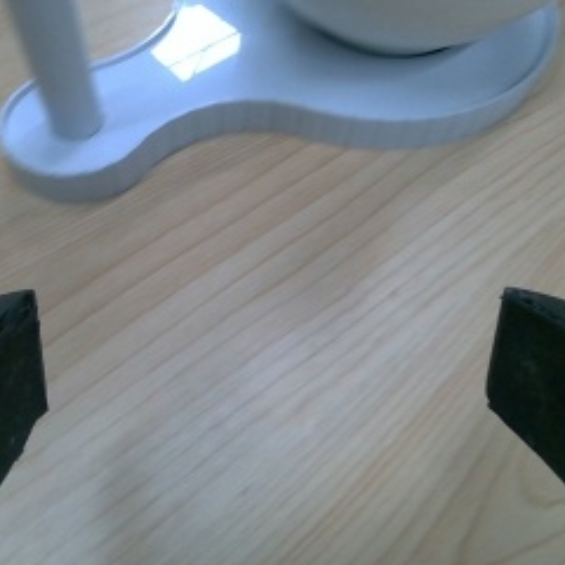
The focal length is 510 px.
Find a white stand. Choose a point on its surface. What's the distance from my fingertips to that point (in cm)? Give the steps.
Where the fingertips would meet: pixel (253, 316), depth ≈ 11.4 cm
White stand: pixel (236, 71), depth ≈ 20.6 cm
Forward = object depth - fingertip depth = 20.6 - 11.4 = 9.2 cm
Right of the fingertips ≈ 0.1 cm
Down from the fingertips ≈ -9.3 cm
Distance = √(forward² + right² + down²) = √(9.2² + 0.1² + (-9.3)²) = 13.1 cm
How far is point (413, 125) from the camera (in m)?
0.193
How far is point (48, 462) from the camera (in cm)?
14.3
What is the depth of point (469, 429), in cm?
14.7
